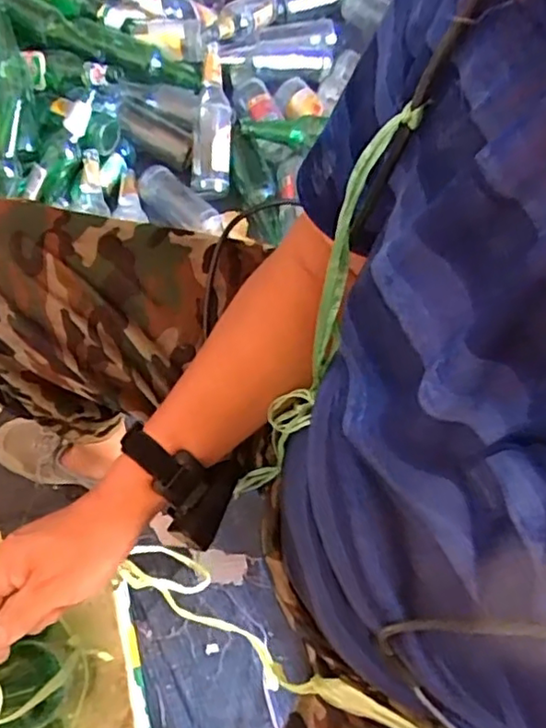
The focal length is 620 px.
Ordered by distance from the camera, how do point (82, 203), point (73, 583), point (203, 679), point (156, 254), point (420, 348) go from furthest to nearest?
point (82, 203), point (203, 679), point (156, 254), point (73, 583), point (420, 348)

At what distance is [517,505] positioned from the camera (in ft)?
0.867

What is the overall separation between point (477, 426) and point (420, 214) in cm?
9.0

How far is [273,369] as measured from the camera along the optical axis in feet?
1.483

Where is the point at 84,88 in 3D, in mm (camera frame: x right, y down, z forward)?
(-351, -506, 1146)

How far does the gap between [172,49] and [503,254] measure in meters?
1.200

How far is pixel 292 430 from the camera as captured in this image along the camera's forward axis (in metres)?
0.465

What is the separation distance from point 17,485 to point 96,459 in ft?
0.689

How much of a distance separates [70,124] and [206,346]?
0.775 meters

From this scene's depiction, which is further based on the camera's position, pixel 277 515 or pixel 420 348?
pixel 277 515

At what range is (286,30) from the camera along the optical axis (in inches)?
55.81

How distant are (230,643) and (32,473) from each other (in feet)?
1.264

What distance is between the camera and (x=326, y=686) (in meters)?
0.448

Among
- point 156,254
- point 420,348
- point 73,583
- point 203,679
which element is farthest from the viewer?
point 203,679

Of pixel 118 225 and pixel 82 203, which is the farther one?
pixel 82 203

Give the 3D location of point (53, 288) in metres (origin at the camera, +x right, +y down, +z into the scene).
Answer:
(-0.169, -0.058, 0.465)

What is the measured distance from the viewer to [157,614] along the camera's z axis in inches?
33.74

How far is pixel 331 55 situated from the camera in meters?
1.381

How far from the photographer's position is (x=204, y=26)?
4.282 feet

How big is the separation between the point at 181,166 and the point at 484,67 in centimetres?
106.3

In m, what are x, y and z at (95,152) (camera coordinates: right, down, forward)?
(-0.321, -0.378, 1.110)

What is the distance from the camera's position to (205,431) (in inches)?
17.59

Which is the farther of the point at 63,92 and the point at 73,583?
the point at 63,92
